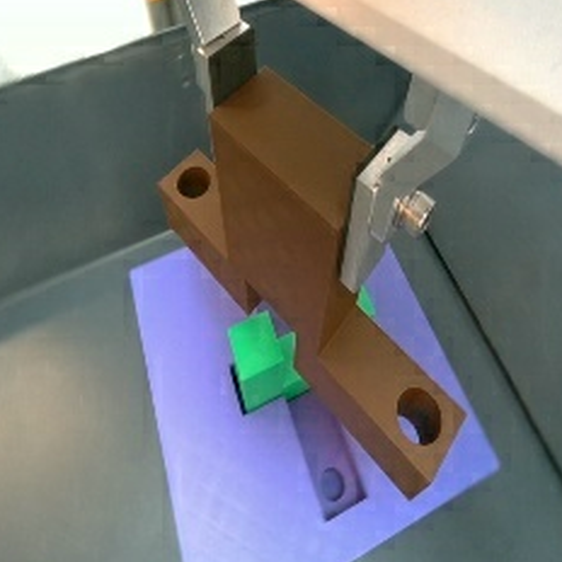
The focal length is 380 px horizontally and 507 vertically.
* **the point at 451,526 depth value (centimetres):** 31.4
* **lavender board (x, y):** 199,405
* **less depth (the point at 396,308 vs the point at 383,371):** point at 383,371
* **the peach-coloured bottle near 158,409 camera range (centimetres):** Not found.
